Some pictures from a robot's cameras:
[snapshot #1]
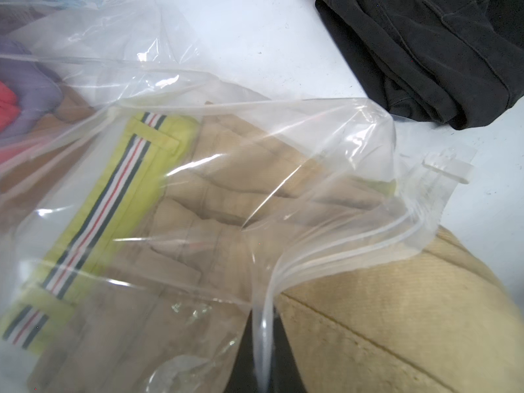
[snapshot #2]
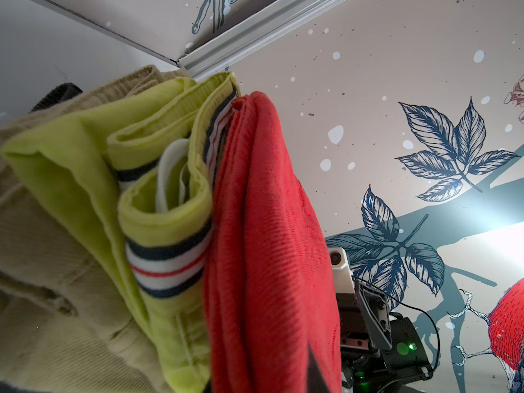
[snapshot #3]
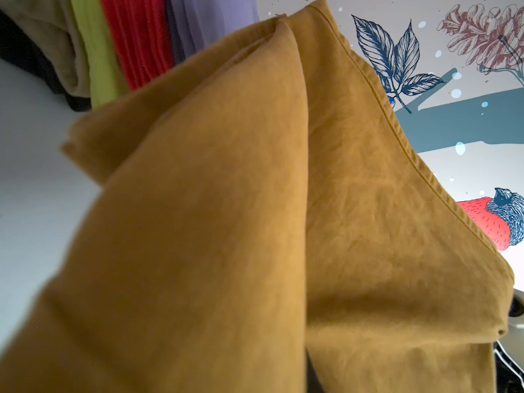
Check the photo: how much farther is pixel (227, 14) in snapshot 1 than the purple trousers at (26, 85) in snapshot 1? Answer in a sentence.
The front-to-back separation from the purple trousers at (26, 85) in snapshot 1 back to pixel (227, 14) in snapshot 1 is 10.0 cm.

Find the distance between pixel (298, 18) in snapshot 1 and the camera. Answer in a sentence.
The distance between the camera and pixel (298, 18) in snapshot 1 comes out to 30.0 cm.

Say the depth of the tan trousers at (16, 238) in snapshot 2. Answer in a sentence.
The tan trousers at (16, 238) in snapshot 2 lies at roughly 6.8 cm from the camera.

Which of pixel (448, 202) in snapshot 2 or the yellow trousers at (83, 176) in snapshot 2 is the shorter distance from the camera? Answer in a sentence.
The nearer to the camera, of pixel (448, 202) in snapshot 2 and the yellow trousers at (83, 176) in snapshot 2, is the yellow trousers at (83, 176) in snapshot 2.

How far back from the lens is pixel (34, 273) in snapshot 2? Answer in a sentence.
The z-distance from the camera to pixel (34, 273) in snapshot 2 is 7.3 cm.

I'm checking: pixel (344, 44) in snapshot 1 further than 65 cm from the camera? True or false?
false

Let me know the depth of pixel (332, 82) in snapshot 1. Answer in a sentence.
Pixel (332, 82) in snapshot 1 has a depth from the camera of 27.5 cm.

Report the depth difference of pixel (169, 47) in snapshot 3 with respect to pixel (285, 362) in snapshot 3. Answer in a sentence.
Subtracting the depth of pixel (285, 362) in snapshot 3 from that of pixel (169, 47) in snapshot 3 gives 11.9 cm.

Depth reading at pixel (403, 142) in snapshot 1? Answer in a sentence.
The estimated depth of pixel (403, 142) in snapshot 1 from the camera is 25.4 cm.

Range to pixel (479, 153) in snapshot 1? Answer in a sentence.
Pixel (479, 153) in snapshot 1 lies at roughly 24.9 cm from the camera.

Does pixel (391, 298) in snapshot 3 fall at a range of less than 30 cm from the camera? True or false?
true

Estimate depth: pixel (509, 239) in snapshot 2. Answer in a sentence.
The distance from the camera to pixel (509, 239) in snapshot 2 is 43.6 cm.

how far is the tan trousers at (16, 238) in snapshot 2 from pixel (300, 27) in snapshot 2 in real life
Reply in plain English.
Straight-line distance, pixel (300, 27) in snapshot 2 to the tan trousers at (16, 238) in snapshot 2: 48.1 cm.

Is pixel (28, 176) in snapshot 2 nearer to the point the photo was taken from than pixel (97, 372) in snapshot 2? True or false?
true

